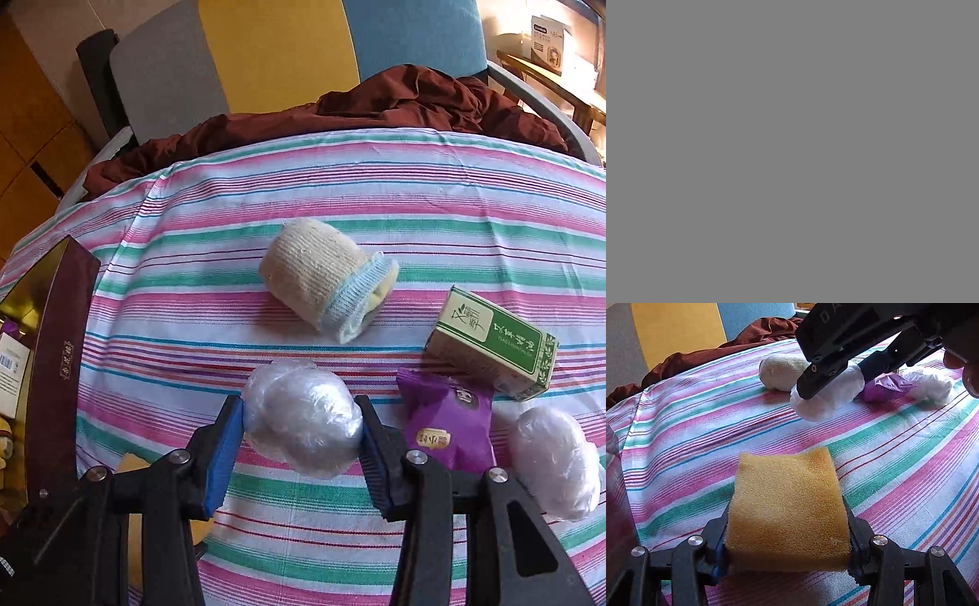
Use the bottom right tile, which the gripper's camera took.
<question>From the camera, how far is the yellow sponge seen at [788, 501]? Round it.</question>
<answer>about 10 cm</answer>
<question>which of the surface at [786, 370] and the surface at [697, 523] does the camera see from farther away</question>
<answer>the surface at [786, 370]</answer>
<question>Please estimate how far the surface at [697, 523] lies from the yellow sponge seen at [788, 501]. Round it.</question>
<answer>about 7 cm</answer>
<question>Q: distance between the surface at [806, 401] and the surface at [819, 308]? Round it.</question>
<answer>about 9 cm</answer>
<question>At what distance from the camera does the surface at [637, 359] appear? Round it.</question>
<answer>about 62 cm</answer>
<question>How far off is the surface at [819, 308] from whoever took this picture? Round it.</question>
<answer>about 7 cm</answer>
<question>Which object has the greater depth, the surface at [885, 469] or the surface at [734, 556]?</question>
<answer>the surface at [885, 469]</answer>
